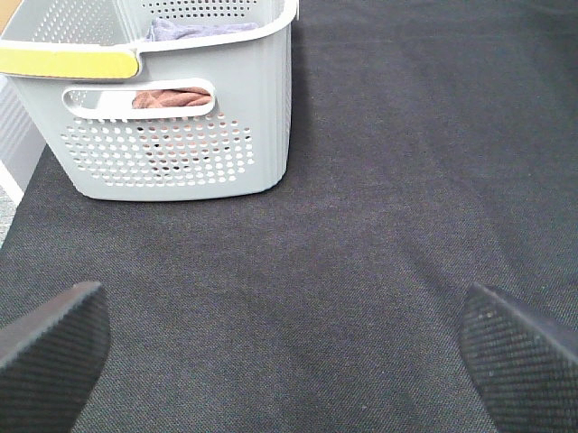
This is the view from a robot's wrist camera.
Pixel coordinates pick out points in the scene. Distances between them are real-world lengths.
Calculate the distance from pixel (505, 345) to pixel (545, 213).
390 millimetres.
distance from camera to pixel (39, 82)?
343 millimetres.
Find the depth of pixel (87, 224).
456 millimetres.
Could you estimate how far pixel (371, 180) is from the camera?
474 millimetres.
